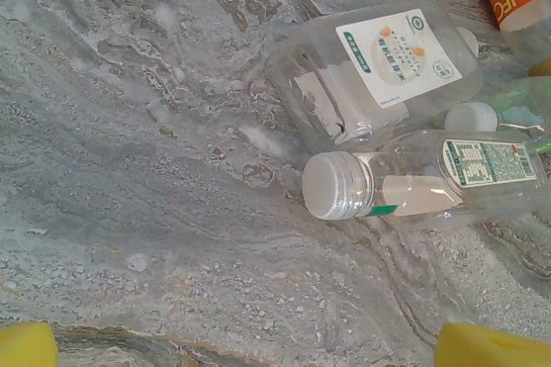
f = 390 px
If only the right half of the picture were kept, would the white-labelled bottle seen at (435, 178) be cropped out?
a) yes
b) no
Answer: b)
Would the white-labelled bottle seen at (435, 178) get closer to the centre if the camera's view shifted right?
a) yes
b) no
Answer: a)
